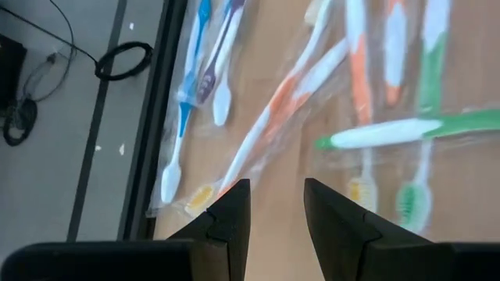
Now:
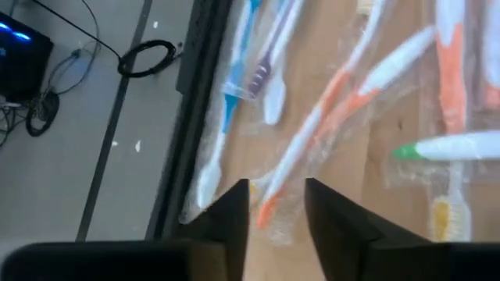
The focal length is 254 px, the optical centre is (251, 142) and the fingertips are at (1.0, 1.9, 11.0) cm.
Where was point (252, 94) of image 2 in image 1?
[200, 101]
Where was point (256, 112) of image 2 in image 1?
[207, 115]
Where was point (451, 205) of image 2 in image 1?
[362, 184]
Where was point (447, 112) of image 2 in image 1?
[357, 108]
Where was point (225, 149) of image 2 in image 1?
[183, 151]
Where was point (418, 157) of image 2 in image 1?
[334, 147]
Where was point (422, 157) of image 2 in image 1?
[338, 146]
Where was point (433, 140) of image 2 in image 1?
[347, 132]
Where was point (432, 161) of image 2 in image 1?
[347, 150]
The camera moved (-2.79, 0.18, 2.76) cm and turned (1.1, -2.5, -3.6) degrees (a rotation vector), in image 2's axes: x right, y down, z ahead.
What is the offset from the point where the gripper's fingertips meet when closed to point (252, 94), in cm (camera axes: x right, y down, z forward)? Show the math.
In image 1: (200, 101)
Lens distortion: small
Without the rotation = (200, 101) rotated by (-1.1, 2.5, 3.6) degrees = (214, 104)
Shift in x = 214 - 252 = -38 px
Pixels from centre = 214 - 251 = -37 px
Depth = (focal length × move right - pixels from centre × move ahead) / shift = (254 × (-2.79) - (-37) × 2.76) / (-38) = (-708.66 - (-102.12)) / (-38) = -606.54 / (-38) = 16.0 cm
Right of the camera = (x - centre x) × depth / focal length = (252 - 251) × 16.0 / 254 = 0.1 cm
Down from the camera = (y - centre y) × depth / focal length = (94 - 142) × 16.0 / 254 = -3.0 cm
From the fingertips = (right, down, depth) - fingertips = (0.1, -3.0, 16.0) - (1.0, 1.9, 11.0) = (-0.9, -4.9, 5.0) cm
Between the fingers? no
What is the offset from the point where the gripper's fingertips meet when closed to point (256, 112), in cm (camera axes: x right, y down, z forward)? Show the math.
In image 1: (207, 115)
Lens distortion: small
Without the rotation = (207, 115) rotated by (-1.1, 2.5, 3.6) degrees = (220, 118)
Shift in x = 220 - 256 = -36 px
Pixels from centre = 220 - 251 = -31 px
Depth = (focal length × move right - pixels from centre × move ahead) / shift = (254 × (-2.79) - (-31) × 2.76) / (-36) = (-708.66 - (-85.56)) / (-36) = -623.1 / (-36) = 17.3 cm
Right of the camera = (x - centre x) × depth / focal length = (256 - 251) × 17.3 / 254 = 0.3 cm
Down from the camera = (y - centre y) × depth / focal length = (112 - 142) × 17.3 / 254 = -2.0 cm
From the fingertips = (right, down, depth) - fingertips = (0.3, -2.0, 17.3) - (1.0, 1.9, 11.0) = (-0.7, -3.9, 6.3) cm
Between the fingers? no
